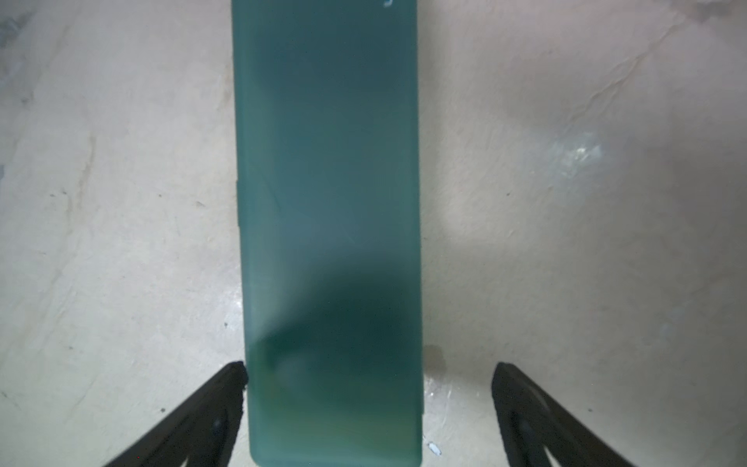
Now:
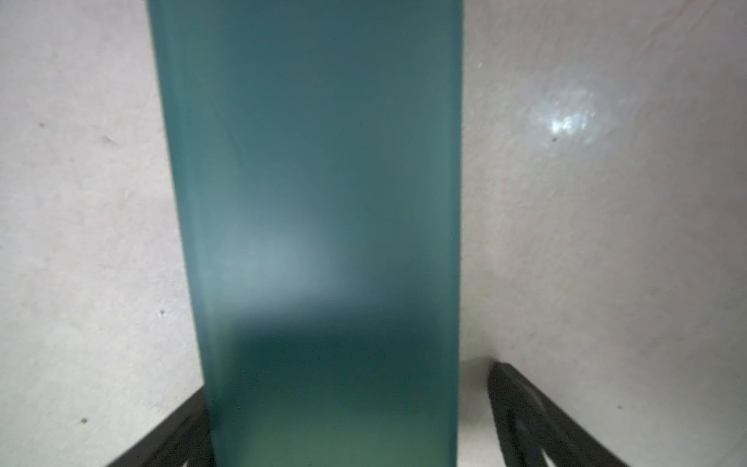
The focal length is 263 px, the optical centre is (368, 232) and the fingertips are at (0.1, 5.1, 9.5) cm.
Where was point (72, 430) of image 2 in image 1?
[154, 417]
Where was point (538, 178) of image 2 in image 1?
[498, 222]
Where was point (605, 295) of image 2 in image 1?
[563, 311]
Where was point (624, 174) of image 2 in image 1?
[565, 217]
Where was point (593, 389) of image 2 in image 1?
[563, 393]
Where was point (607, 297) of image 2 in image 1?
[565, 313]
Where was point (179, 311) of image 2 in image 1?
[237, 324]
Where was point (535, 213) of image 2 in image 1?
[499, 248]
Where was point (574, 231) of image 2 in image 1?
[531, 261]
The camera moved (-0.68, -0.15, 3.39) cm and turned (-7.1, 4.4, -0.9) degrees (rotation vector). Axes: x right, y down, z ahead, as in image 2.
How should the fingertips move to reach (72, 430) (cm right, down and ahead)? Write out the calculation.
In image 1: (154, 417)
Lens distortion: small
Corrected for the turn = (154, 417) rotated by (7.1, -4.4, 0.9) degrees = (134, 379)
Shift in x = 134 - 72 = 62 px
Pixels from centre = 134 - 368 = -234 px
Depth = (focal length * move right - pixels from centre * move ahead) / shift = (263 * (-0.68) - (-234) * 3.39) / 62 = (-178.84 - (-793.26)) / 62 = 614.42 / 62 = 9.9 cm
Right of the camera ≈ -11.2 cm
Down from the camera ≈ 7.0 cm
Offset = (right, down, depth) - fingertips = (-11.2, 7.0, 9.9) - (0.1, 5.1, 9.5) = (-11.3, 1.9, 0.4) cm
Between the fingers? no
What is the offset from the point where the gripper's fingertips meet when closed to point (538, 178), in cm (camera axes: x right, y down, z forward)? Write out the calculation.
In image 1: (498, 222)
Lens distortion: small
Corrected for the turn = (498, 222) rotated by (7.1, -4.4, 0.9) degrees = (475, 192)
Shift in x = 475 - 538 = -63 px
Pixels from centre = 475 - 368 = 107 px
Depth = (focal length * move right - pixels from centre * move ahead) / shift = (263 * (-0.68) - 107 * 3.39) / (-63) = (-178.84 - 362.73) / (-63) = -541.57 / (-63) = 8.6 cm
Right of the camera = (x - centre x) * depth / focal length = (538 - 368) * 8.6 / 263 = 5.6 cm
Down from the camera = (y - centre y) * depth / focal length = (178 - 232) * 8.6 / 263 = -1.8 cm
Offset = (right, down, depth) - fingertips = (5.6, -1.8, 8.6) - (0.1, 5.1, 9.5) = (5.5, -6.9, -0.9) cm
Between the fingers? no
